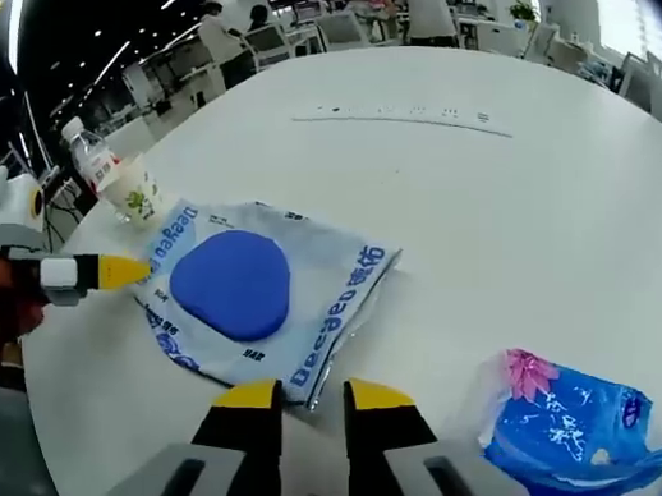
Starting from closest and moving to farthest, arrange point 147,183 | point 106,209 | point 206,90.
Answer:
1. point 147,183
2. point 106,209
3. point 206,90

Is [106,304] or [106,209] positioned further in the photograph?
[106,209]

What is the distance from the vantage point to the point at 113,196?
220 mm

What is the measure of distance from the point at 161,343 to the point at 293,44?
2958 millimetres

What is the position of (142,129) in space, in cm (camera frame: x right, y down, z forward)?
(-131.9, -88.2, 145.9)

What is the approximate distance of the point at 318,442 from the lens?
10.5 centimetres

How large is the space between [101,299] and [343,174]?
289 millimetres

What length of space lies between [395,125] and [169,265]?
26.9cm

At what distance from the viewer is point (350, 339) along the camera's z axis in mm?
138

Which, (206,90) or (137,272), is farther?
(206,90)

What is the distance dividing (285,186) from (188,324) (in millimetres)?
148

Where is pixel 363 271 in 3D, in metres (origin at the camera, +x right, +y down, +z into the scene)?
(0.018, 0.013, 0.151)

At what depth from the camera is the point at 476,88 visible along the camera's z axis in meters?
0.329

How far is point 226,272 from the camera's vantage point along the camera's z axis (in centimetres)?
16.8

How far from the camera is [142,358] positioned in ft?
0.514

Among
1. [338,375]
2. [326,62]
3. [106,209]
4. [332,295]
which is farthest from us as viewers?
[326,62]

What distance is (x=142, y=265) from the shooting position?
17.5 cm

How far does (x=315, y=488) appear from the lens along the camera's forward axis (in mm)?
89

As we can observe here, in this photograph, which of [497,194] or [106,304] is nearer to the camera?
[497,194]

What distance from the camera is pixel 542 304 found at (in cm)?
11.9

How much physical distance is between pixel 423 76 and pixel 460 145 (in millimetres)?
269

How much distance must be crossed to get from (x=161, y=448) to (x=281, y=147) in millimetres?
314

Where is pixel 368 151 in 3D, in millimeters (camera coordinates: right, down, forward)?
(38, -95, 252)
